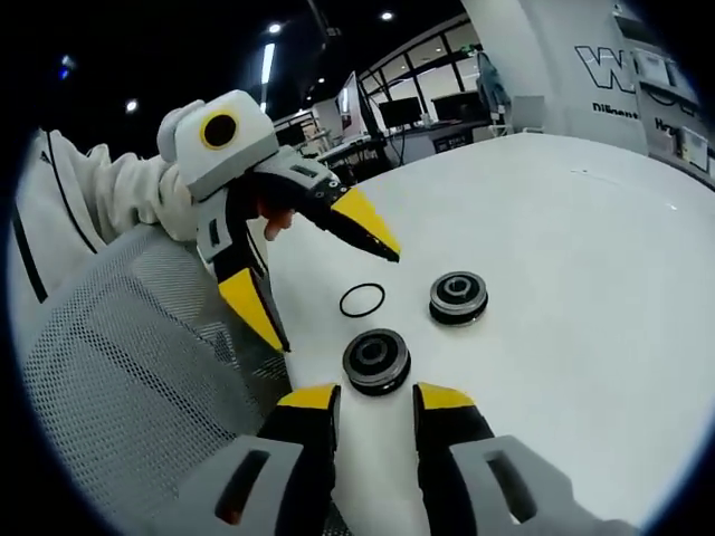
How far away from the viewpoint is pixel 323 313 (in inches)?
8.59

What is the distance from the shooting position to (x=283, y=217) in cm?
18.0

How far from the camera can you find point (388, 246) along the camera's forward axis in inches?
4.91

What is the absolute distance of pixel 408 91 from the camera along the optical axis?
3532 mm

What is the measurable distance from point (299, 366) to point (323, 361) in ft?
0.069

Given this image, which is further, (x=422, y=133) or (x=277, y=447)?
(x=422, y=133)

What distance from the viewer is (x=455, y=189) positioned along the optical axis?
37.4 cm

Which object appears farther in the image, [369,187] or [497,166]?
[369,187]

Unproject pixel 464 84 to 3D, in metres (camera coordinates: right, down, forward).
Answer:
(1.458, -2.899, 2.511)

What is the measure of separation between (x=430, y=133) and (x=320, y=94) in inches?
166.94

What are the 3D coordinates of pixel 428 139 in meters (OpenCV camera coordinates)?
(0.553, -1.249, 1.879)

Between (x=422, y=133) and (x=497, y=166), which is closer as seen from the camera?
(x=497, y=166)

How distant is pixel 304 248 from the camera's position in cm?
36.6

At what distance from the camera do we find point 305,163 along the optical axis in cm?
14.9

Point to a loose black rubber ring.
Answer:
(362,299)

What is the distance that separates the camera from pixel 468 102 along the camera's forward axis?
7.669 feet

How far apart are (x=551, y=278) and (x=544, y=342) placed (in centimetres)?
6.6

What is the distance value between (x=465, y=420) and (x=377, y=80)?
5495 mm
